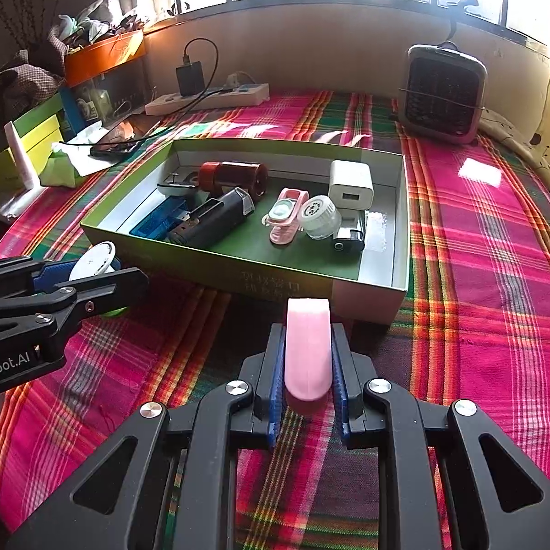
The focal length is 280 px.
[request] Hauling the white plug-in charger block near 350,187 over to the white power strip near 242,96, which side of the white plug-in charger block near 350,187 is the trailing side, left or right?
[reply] right
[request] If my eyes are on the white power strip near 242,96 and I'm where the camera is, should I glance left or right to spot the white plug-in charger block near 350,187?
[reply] right
